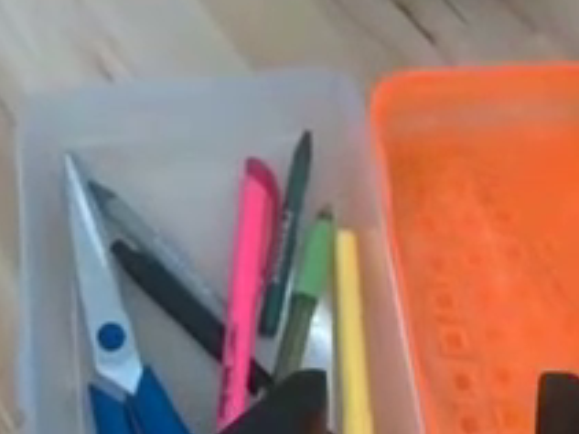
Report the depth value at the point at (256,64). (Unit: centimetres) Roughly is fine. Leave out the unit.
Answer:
40
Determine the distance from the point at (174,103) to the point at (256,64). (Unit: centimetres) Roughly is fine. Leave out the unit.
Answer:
5
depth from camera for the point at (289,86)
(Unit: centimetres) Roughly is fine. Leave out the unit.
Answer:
36
